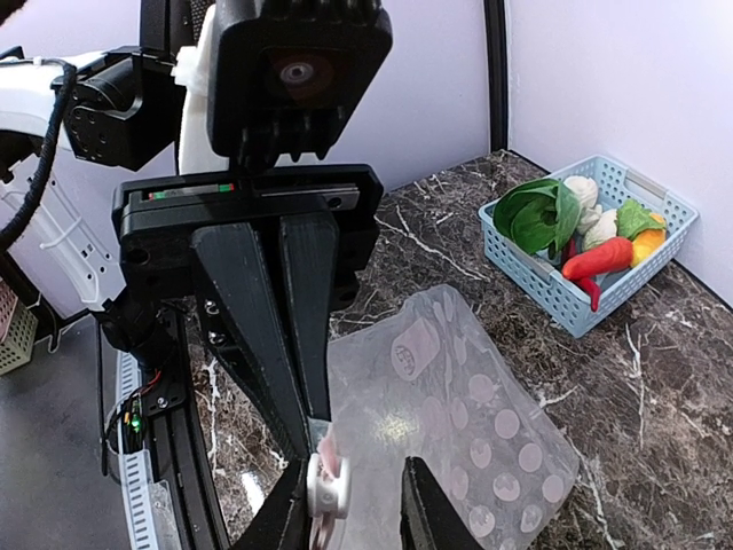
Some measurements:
Question: Find the distance between the zip-top bag at pixel x=458, y=413 and point x=496, y=358. I need it in cm. Reply in plain English.
Answer: Estimated: 8.3 cm.

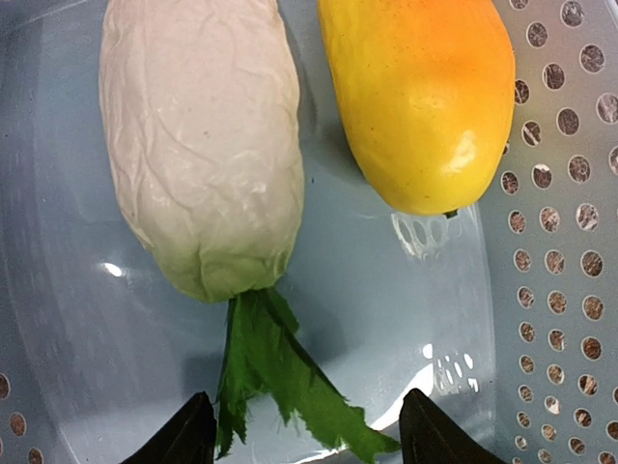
Question: Find the distance between point x=574, y=274 and the yellow-orange vegetable at pixel x=420, y=97. I need it in cm. Reply in plain English.
Answer: Estimated: 7.8 cm.

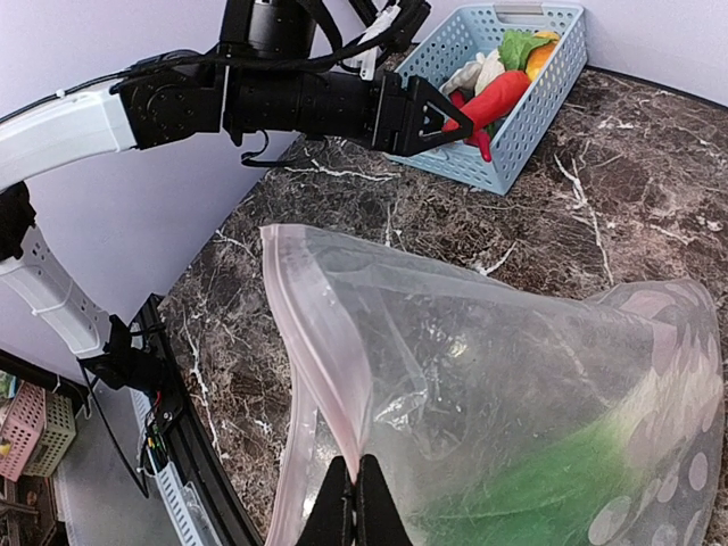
Question: Find the distance between point x=493, y=490 and point x=48, y=57. I need it in cm. Reply in plain English.
Answer: Estimated: 76.5 cm.

